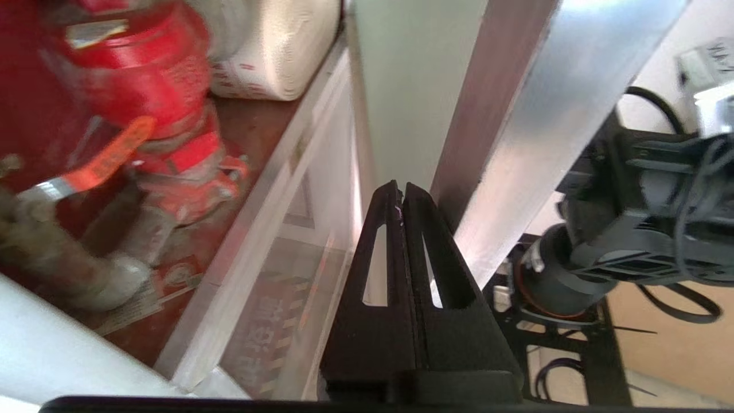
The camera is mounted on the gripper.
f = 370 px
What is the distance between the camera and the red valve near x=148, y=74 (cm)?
27.6 centimetres
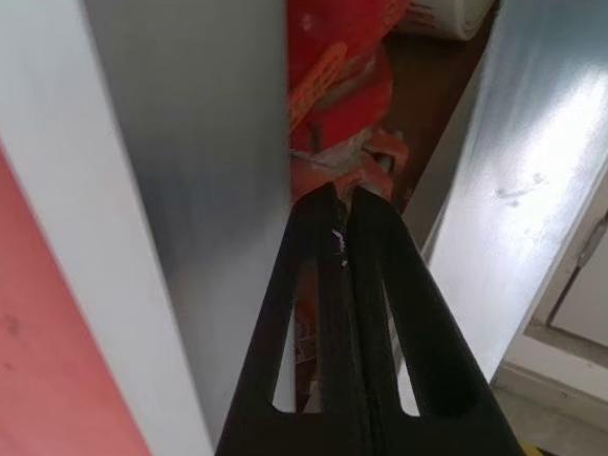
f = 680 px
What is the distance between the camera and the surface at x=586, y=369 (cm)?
134.8 centimetres
